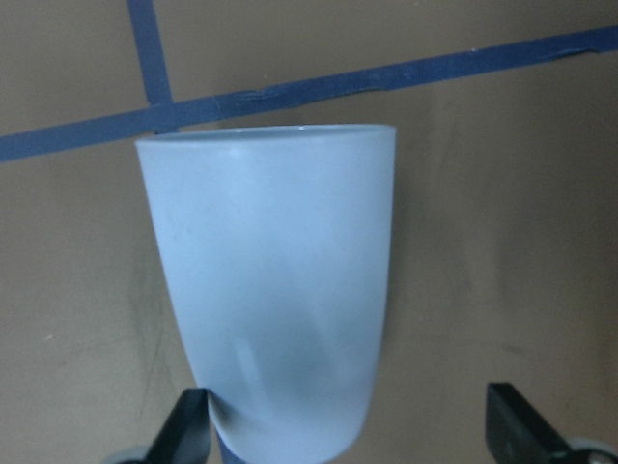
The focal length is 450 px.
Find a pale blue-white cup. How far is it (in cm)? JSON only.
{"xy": [271, 217], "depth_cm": 12.0}
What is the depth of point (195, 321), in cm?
14.1
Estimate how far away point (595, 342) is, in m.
0.201
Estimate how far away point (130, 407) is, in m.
0.195
